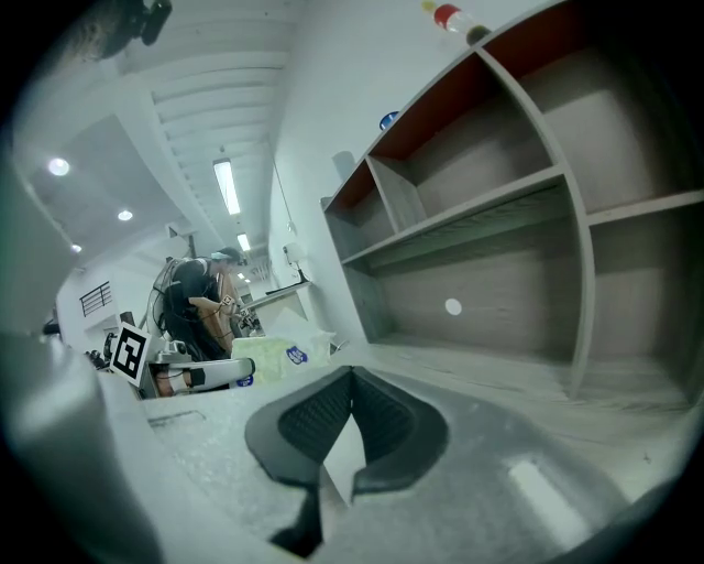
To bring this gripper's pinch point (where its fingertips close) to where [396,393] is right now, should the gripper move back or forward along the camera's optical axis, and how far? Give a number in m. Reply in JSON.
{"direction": "back", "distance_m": 0.034}

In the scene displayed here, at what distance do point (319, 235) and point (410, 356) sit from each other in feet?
2.88

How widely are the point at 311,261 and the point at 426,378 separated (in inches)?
46.48

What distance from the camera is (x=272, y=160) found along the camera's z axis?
154.4cm

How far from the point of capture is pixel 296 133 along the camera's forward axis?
887mm

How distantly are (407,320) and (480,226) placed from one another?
15.83 inches

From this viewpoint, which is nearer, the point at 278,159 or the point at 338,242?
the point at 338,242

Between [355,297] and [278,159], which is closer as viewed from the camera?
[355,297]

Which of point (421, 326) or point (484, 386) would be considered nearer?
point (484, 386)

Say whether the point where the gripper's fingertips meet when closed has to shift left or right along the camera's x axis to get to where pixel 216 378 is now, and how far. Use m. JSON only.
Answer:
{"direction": "left", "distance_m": 0.153}

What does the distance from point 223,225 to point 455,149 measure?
400.4 cm

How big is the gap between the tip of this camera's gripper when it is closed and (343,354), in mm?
565

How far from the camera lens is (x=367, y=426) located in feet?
0.27

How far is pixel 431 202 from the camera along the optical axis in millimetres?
378

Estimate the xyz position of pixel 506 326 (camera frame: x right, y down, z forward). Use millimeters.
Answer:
(356, 103, 300)

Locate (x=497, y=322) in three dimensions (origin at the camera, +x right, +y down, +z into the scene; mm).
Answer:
(342, 94, 318)

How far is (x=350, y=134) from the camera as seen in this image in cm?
51.6

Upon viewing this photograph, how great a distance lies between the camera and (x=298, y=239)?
1487 mm

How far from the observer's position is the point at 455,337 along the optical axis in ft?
1.43

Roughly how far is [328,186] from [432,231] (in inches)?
24.15

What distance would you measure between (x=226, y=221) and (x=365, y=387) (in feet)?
12.97

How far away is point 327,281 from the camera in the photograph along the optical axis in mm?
1175

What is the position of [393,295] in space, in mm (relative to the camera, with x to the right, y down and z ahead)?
(150, 50, 621)

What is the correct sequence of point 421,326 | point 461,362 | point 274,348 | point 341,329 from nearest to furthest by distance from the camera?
point 274,348
point 461,362
point 421,326
point 341,329

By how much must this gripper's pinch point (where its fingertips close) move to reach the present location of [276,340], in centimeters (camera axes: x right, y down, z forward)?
(-9.4, 2.3, 9.2)

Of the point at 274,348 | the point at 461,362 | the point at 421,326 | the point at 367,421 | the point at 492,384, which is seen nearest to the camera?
the point at 367,421

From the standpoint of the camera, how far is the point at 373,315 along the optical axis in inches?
25.81
